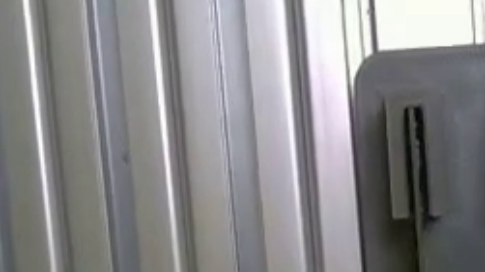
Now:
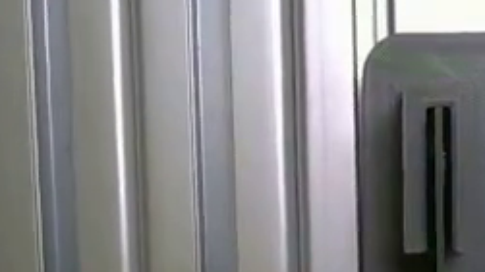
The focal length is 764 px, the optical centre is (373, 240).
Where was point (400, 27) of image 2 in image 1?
[382, 46]
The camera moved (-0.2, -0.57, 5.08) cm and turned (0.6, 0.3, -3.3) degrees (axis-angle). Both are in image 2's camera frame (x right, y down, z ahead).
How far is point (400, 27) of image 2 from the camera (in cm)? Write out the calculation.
In image 1: (382, 46)
Lens distortion: small
Without the rotation = (382, 46) rotated by (-0.6, -0.3, 3.3) degrees = (389, 55)
Parallax in y = 55 - 27 = 28 px
Pixels from centre = 55 - 240 = -185 px
Depth = (focal length * move down - pixels from centre * move ahead) / parallax = (764 * (-0.57) - (-185) * 5.08) / 28 = (-435.48 - (-939.8)) / 28 = 504.32 / 28 = 18.0 cm
